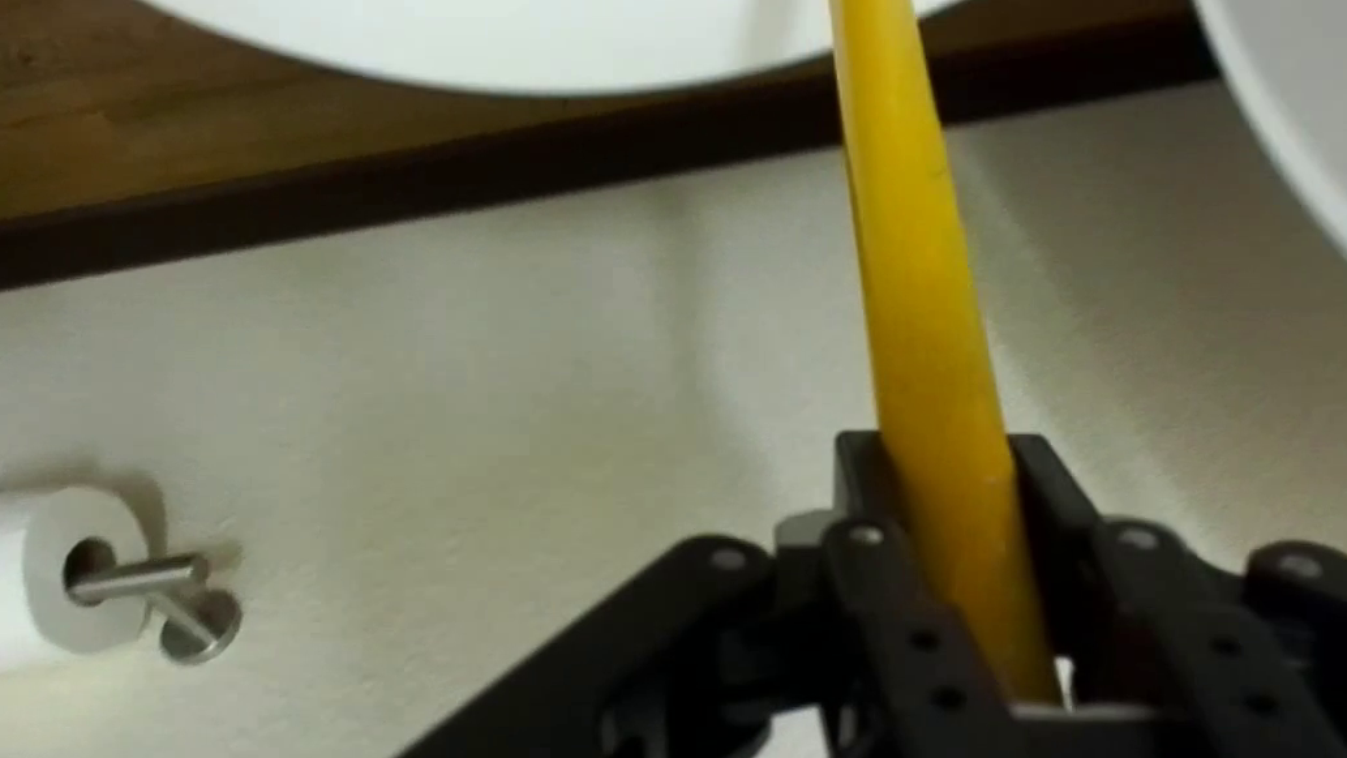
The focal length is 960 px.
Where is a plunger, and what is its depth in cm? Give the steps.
Position in the image: (926, 343)
Edge pixels: (867, 323), (976, 300)
Span in pixels = √((976 - 867)² + (323 - 300)²) = 111 px
Actual span ≈ 2.0 cm
Distance = focal length × actual span / span in pixels = 960 × 2.0 / 111 = 17.3 cm
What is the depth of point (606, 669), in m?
0.098
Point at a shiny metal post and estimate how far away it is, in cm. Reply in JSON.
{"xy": [141, 577], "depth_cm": 56.4}
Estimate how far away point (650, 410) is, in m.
0.701
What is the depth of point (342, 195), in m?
0.901
